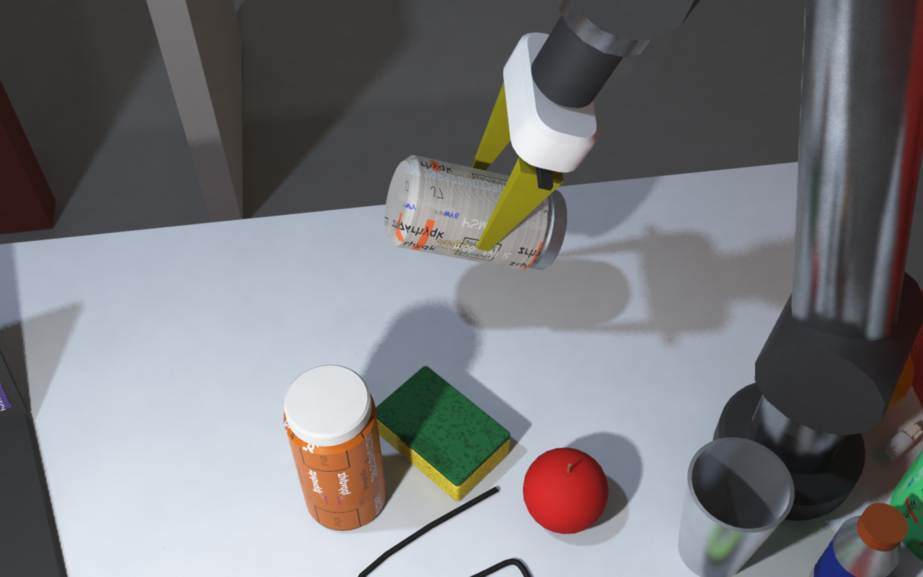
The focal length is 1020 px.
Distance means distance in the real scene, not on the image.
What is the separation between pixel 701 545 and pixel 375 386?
0.312 meters

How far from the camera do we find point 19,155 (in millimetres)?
1796

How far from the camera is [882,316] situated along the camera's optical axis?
66.0cm

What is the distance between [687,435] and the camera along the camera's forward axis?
86.7cm

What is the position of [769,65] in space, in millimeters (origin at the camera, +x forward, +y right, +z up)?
(2227, 674, 488)

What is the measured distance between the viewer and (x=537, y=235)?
2.718 feet

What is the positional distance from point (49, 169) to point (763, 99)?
1477 millimetres

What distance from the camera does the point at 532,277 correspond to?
3.197ft

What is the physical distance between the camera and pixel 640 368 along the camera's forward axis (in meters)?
0.909

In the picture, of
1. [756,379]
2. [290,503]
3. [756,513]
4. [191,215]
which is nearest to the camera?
[756,379]

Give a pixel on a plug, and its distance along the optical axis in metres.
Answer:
[901,443], 0.847 metres

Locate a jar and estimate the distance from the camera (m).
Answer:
(462, 215), 0.805 m

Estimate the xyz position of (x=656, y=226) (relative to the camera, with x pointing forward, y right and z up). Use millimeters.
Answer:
(1014, 194, 62)

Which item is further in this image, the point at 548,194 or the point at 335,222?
the point at 335,222

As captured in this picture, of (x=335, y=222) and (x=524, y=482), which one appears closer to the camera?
(x=524, y=482)

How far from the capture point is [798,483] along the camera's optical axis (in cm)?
80.0

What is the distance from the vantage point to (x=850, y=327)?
66.1 centimetres

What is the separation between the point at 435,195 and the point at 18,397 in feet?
1.301

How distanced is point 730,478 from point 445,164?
33.0 cm
